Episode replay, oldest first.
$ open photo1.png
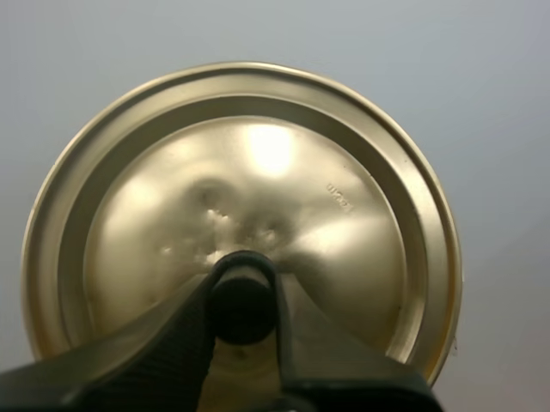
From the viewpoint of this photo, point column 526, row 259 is 18 in away.
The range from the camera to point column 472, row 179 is 16 in.
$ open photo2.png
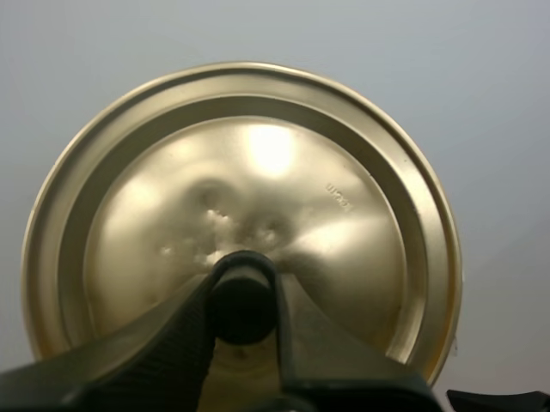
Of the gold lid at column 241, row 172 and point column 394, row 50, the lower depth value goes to the gold lid at column 241, row 172.
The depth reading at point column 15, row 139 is 13 in.
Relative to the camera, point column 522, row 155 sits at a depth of 15 in.
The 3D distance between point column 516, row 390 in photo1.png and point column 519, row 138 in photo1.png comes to 17 in.
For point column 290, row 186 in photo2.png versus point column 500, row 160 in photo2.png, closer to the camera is point column 290, row 186 in photo2.png.
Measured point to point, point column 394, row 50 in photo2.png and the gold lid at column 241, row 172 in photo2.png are 10 in apart.
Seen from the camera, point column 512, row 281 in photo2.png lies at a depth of 18 in.
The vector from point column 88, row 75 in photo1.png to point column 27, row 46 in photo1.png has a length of 2 in.
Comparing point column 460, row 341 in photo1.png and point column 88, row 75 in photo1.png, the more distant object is point column 460, row 341 in photo1.png.
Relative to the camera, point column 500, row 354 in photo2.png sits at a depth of 20 in.
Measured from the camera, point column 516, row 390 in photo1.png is 21 in away.
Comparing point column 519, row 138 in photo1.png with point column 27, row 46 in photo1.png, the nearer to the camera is point column 27, row 46 in photo1.png.
